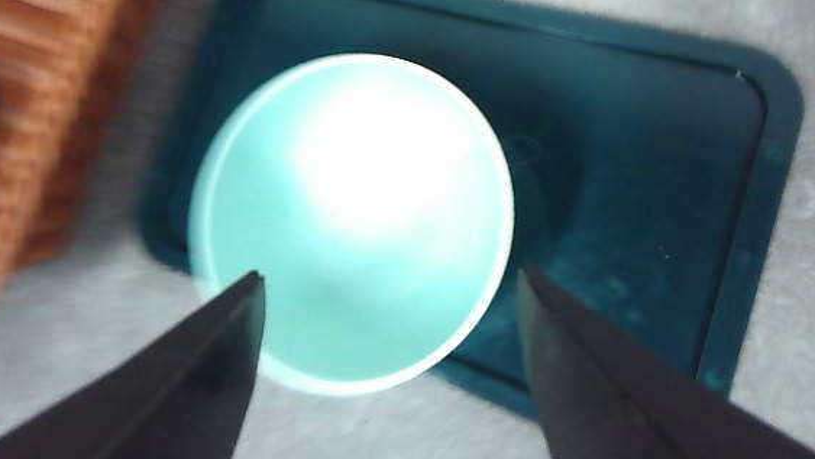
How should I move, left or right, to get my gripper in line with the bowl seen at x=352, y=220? left
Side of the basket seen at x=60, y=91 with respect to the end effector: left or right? left
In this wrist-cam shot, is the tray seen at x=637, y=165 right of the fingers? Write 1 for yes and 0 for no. 1
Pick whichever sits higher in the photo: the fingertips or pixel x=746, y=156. pixel x=746, y=156
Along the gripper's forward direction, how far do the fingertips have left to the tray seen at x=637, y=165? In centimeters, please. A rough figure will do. 14 cm
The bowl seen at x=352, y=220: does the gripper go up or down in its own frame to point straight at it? down
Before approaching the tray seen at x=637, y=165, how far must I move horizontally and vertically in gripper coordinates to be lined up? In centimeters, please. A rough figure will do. 10 cm to the right, then 4 cm down
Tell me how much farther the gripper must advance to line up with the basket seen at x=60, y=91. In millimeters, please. 167 mm
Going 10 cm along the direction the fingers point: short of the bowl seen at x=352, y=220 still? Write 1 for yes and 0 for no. 1
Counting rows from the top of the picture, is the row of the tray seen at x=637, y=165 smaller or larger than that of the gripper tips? smaller
